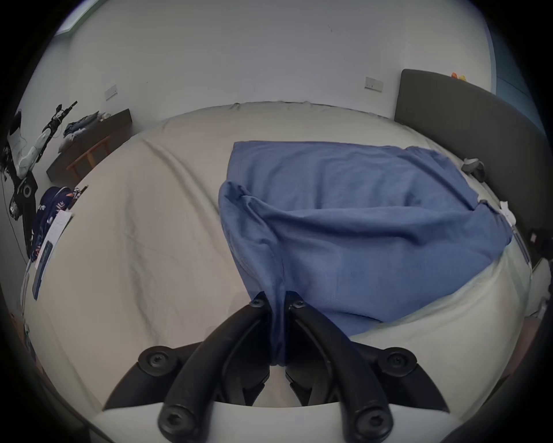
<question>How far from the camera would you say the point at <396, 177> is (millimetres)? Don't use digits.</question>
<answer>Two hundred forty-five millimetres</answer>
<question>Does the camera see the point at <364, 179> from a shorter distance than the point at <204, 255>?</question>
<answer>Nope</answer>
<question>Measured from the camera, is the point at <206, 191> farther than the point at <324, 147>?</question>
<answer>Nope</answer>
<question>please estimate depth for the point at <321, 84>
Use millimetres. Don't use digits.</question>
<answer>Eight hundred seventy-nine millimetres</answer>
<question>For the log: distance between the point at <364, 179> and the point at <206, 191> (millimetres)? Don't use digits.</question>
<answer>Two hundred forty-six millimetres</answer>
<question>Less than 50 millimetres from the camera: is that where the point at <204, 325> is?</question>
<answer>Nope</answer>
